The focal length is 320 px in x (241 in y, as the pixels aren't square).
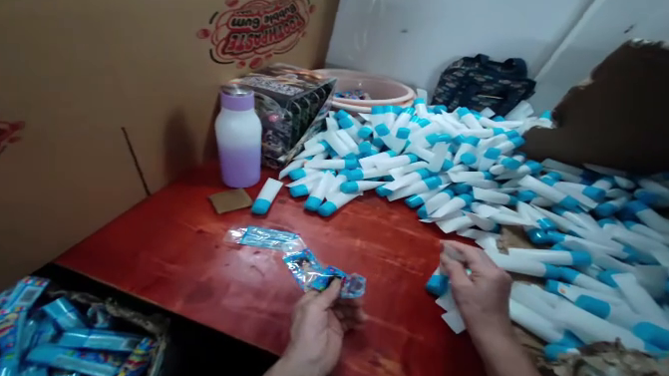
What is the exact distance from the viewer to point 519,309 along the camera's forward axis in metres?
0.430

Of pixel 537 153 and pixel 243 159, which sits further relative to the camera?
pixel 537 153

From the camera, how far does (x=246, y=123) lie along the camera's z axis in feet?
1.607

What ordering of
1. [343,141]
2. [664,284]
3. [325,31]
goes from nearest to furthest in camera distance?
[664,284]
[343,141]
[325,31]

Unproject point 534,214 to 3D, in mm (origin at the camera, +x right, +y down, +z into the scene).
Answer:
(369, 62, 587)

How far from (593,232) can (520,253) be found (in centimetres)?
16.1

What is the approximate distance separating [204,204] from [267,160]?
0.173 meters

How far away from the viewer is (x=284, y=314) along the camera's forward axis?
1.420 ft

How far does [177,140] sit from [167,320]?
0.355 m

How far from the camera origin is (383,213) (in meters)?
0.605

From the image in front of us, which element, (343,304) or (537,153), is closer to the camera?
(343,304)

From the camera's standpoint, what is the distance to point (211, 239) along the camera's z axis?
505 mm

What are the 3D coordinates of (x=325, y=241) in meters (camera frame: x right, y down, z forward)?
(-0.015, 0.115, 0.540)

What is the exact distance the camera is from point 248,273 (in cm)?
47.1

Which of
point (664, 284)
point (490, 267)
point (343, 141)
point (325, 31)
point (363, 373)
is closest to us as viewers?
point (490, 267)

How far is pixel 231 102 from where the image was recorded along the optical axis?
1.479 ft

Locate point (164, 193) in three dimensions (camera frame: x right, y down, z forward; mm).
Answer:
(-305, 9, 570)

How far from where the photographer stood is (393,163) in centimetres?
64.5

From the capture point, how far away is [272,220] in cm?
55.3

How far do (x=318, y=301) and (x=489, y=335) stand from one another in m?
0.180

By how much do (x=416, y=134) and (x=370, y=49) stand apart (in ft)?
1.289

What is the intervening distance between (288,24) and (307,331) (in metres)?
0.737

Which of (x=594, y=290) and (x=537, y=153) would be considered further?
(x=537, y=153)
